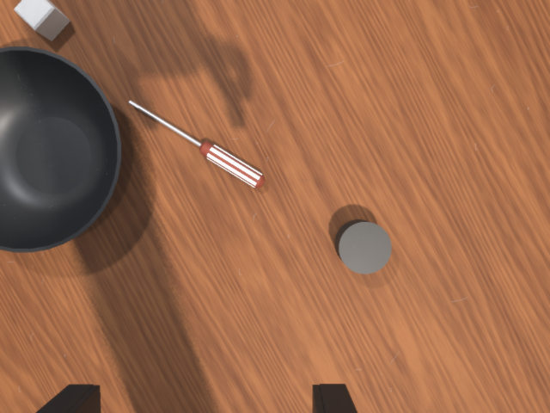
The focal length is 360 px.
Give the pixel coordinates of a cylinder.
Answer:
(363, 246)

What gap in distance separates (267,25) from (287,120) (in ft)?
0.284

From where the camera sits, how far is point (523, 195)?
324 millimetres

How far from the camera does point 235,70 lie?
0.328 m

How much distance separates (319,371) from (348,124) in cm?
22.7

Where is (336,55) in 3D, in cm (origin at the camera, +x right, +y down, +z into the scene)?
(5.5, -13.4, 32.4)

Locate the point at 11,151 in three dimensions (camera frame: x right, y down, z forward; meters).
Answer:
(-0.241, -0.050, 0.333)

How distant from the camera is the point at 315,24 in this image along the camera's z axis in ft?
1.063

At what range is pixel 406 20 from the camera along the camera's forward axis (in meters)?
0.321

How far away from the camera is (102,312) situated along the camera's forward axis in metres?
0.341

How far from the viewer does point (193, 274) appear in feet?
1.103

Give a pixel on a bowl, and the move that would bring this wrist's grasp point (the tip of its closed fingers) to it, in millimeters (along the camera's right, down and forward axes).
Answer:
[52, 150], offset (-183, -108, 228)

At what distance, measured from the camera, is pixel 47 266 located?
34.1cm

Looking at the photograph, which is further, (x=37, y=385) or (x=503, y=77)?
(x=37, y=385)

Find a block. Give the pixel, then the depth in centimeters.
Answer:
(42,17), 30.7 centimeters

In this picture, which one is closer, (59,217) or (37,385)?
(59,217)

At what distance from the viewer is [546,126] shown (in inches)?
12.63

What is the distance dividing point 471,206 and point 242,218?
20.6cm

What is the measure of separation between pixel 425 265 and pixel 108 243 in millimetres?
291

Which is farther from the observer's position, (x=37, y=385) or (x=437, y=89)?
(x=37, y=385)

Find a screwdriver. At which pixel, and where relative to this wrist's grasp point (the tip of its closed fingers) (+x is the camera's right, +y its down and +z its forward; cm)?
[216,155], offset (-3.1, -10.1, 21.4)
